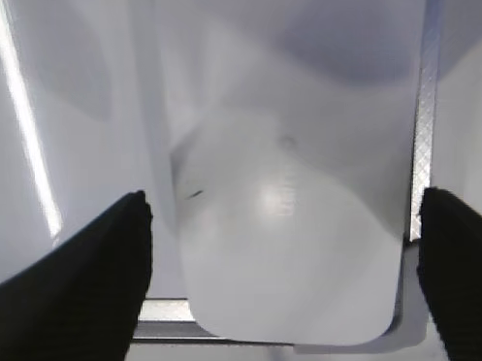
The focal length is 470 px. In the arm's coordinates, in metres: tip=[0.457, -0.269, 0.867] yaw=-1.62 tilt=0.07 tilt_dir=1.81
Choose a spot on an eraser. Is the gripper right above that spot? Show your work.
Eraser: pixel (285, 99)
Going straight down, the gripper lands at: (285, 186)
Offset right in the picture ≈ 0.000 m
Offset up in the picture ≈ 0.026 m
Picture right, in the arm's axes = (cos(yaw), sin(yaw)) = (cos(-1.62), sin(-1.62)) = (-0.049, -0.999)
Picture up, in the arm's axes = (-sin(yaw), cos(yaw)) = (0.999, -0.049)
Move = offset right · picture right + offset up · picture up = 0.000 · (-0.049, -0.999) + 0.026 · (0.999, -0.049) = (0.026, -0.001) m
Goal = tip + move = (0.457, -0.269) + (0.026, -0.001) = (0.483, -0.270) m
Length of the move = √(0.026² + (-0.001)²) = 0.026 m
Lined up (within 0.02 m)? 0.026 ≥ 0.02, so no
